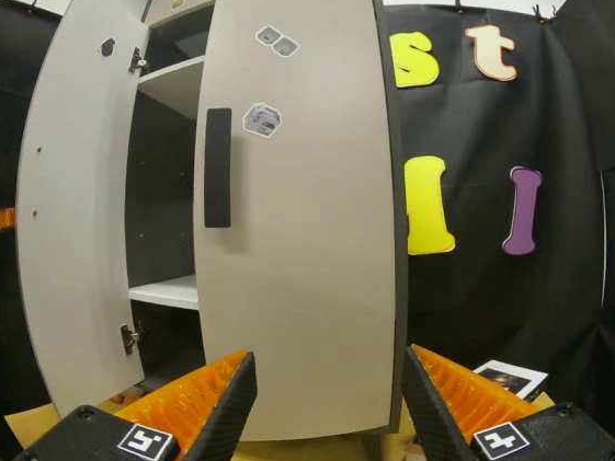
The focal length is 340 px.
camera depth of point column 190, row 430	3 in
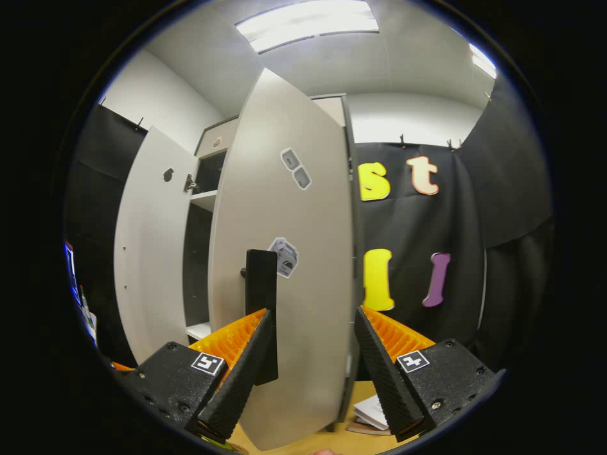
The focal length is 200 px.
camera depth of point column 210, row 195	20 in
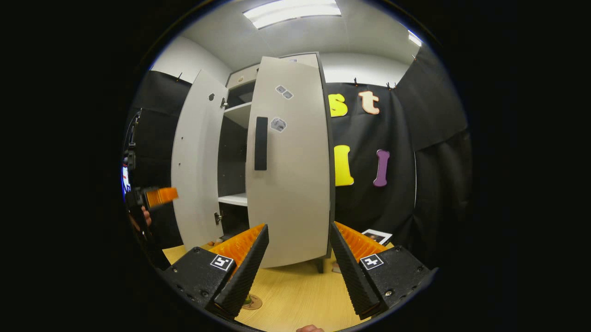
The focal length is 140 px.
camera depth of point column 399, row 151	31 in
